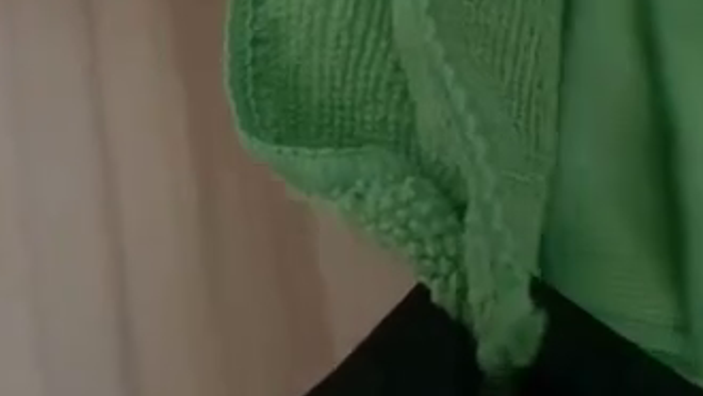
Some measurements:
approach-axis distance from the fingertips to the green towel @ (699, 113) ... 5.2 centimeters
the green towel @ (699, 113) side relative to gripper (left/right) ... Right
